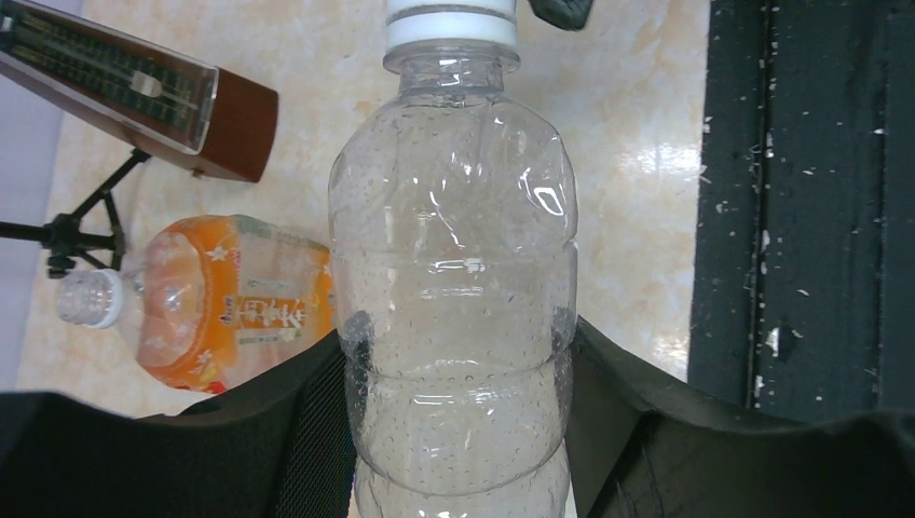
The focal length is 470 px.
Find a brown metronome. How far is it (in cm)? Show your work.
Pixel: (186, 110)
Edges: (113, 135), (147, 42)
Span in pixels = √((147 - 113)² + (135 - 42)²) = 99 px
Real span ≈ 8.2 cm
Distance from the camera = focal length · real span / span in pixels = 470 · 8.2 / 99 = 38.9 cm
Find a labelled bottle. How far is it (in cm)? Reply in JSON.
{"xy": [220, 307], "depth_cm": 27.6}
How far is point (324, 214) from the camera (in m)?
0.419
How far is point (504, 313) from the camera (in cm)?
9.4
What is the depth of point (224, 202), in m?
0.461
